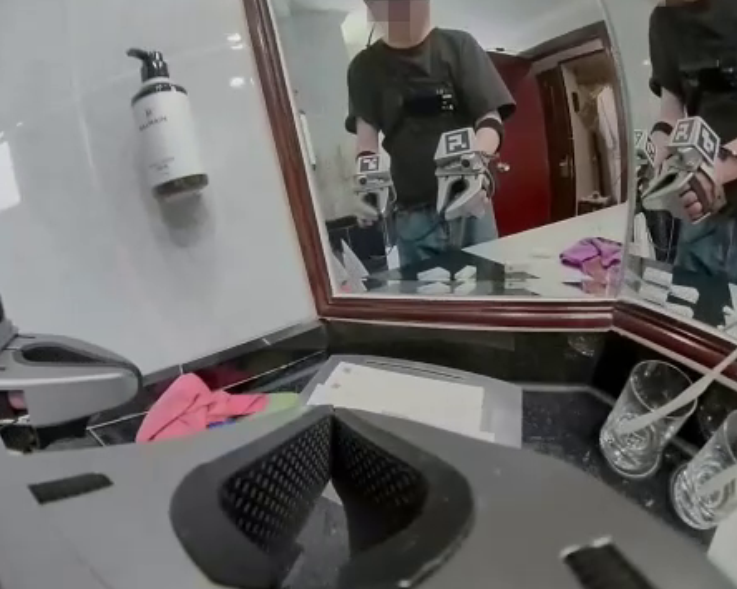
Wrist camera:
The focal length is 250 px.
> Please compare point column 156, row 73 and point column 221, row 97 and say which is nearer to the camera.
Point column 156, row 73
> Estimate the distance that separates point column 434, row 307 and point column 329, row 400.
Roughly 171 mm
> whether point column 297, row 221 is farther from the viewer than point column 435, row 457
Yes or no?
Yes
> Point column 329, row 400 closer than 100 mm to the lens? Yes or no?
No
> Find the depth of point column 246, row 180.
Roughly 270 mm
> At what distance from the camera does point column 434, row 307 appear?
Roughly 312 mm
